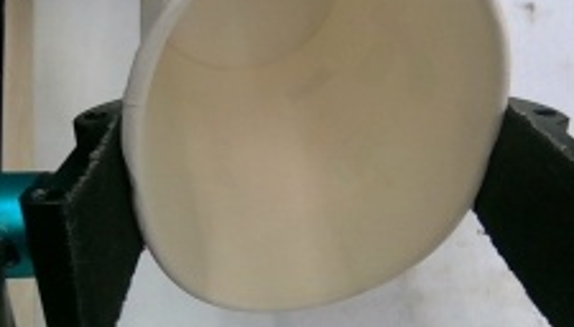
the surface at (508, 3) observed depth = 12.0 inches
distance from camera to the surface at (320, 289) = 4.2 inches
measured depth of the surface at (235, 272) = 4.0 inches
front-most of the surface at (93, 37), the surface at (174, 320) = the surface at (174, 320)
